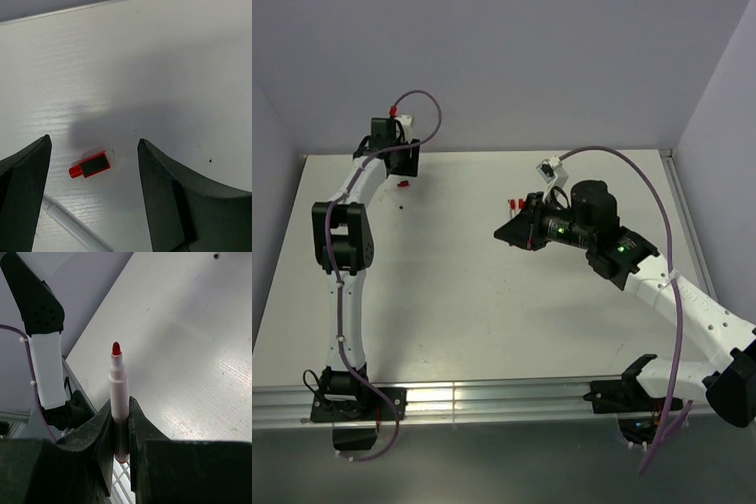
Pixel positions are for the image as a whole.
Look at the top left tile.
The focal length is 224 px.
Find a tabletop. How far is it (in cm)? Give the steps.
Location: (207, 64)
Opposite edges: (104, 3), (104, 240)
Size in pixels = 240 - 3 = 237 px
True size ~ 20.1 cm
Distance from the camera = focal length * true size / size in pixels = 224 * 20.1 / 237 = 19.0 cm
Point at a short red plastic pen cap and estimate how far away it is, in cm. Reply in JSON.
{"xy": [91, 165], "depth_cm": 17.9}
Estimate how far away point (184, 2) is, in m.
0.179
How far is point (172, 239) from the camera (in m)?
0.077
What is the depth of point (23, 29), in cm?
18.6
